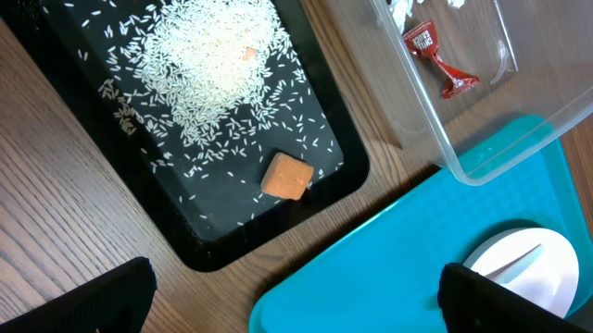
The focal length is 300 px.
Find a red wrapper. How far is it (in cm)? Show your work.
Pixel: (421, 38)
Edge pixels: (417, 26), (464, 92)
Size in pixels = √((464 − 417)² + (92 − 26)²) = 81 px
True size ≈ 8.0 cm
Distance from the camera = focal length × true size ÷ size in pixels = 300 × 8.0 ÷ 81 = 29.6 cm
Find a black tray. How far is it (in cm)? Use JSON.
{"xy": [215, 228], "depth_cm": 29.3}
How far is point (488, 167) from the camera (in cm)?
24.1
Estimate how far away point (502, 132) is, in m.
0.34
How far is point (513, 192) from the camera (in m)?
0.36
